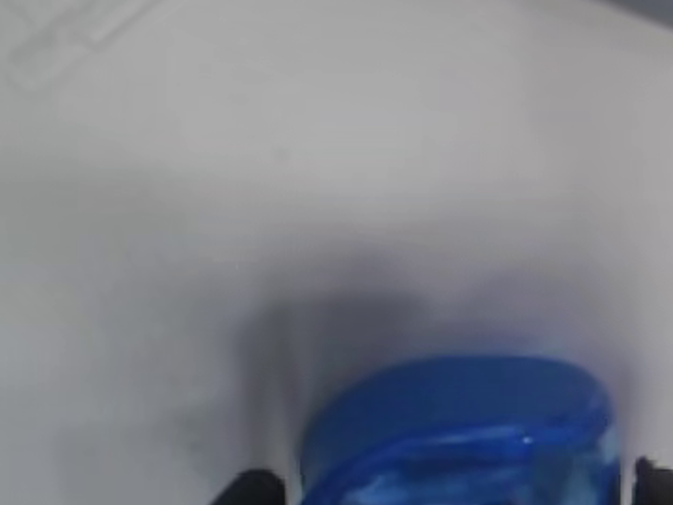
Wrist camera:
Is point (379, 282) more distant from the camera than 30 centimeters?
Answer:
No.
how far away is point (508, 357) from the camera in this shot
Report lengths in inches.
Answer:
4.4 inches.
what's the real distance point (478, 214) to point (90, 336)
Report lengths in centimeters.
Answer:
4.9 centimeters.
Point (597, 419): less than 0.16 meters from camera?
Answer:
Yes.
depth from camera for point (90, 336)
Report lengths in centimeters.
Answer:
11.6 centimeters.
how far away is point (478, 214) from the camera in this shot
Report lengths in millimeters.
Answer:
107 millimeters.
